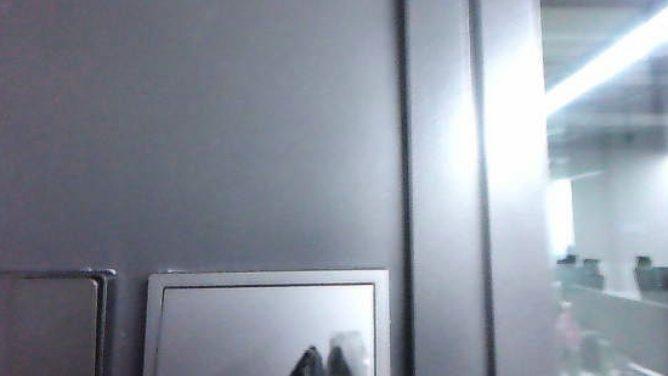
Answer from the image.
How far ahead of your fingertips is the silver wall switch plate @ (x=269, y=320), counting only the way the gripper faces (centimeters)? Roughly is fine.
7 cm forward.
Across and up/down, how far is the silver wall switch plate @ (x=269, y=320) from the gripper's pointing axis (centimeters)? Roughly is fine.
3 cm to the left, 7 cm down.
